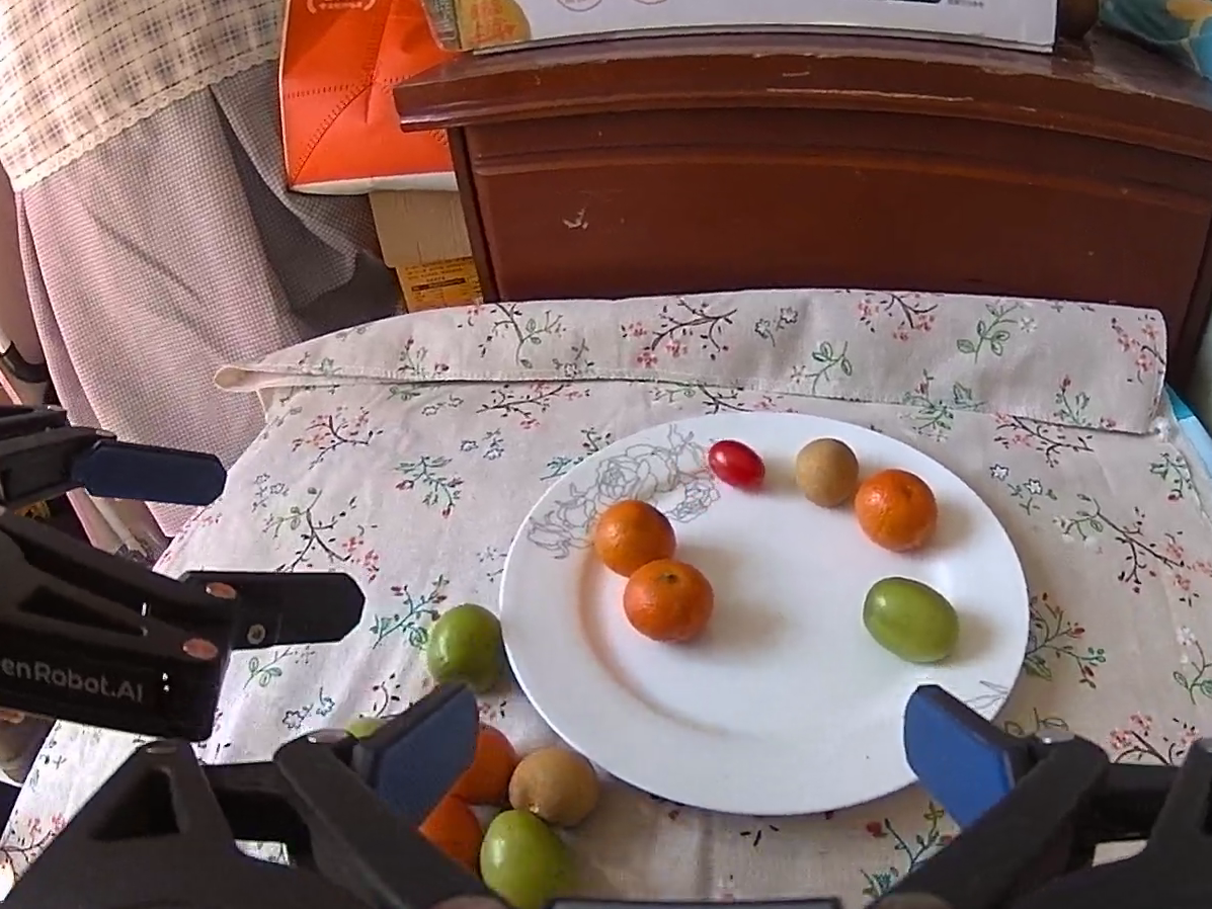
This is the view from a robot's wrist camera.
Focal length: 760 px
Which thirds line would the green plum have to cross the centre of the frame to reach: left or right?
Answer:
Left.
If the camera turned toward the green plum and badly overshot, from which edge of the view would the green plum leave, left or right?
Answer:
Left.
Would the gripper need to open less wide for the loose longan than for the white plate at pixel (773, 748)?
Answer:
Yes.
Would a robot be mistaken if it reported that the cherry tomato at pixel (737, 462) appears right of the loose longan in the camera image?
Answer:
No.
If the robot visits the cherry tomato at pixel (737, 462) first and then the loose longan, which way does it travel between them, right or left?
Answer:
Left.
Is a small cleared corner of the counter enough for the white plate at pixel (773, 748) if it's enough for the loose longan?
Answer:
No.
